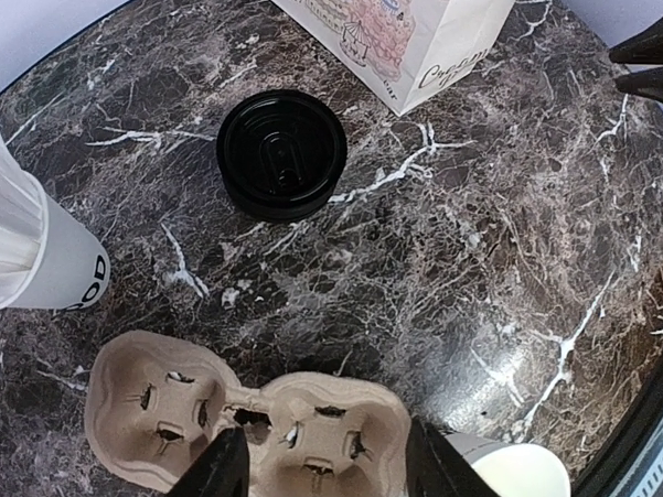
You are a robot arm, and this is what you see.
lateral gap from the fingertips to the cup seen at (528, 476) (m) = right 0.11
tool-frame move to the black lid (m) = left 0.03, up 0.05, forward 0.21
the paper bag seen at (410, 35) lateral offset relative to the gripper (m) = right 0.06
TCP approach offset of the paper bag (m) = 0.22
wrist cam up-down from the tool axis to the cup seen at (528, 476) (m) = down 0.09
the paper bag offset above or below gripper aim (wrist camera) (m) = up 0.13
